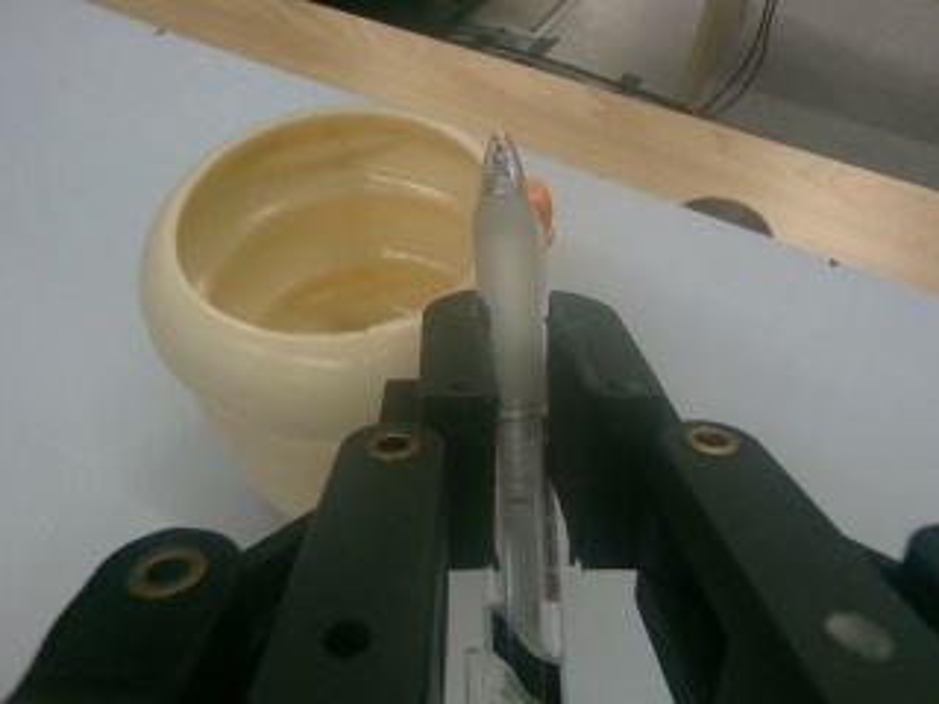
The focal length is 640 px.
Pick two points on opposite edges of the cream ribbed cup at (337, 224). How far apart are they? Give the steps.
Physical span ≈ 9.6 cm
Edges: (199, 404), (420, 119)
Span in the image = √((420 − 199)² + (404 − 119)²) = 361 px
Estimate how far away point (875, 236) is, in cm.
31.7
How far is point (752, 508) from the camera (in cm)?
6.2
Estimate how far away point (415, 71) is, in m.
0.397
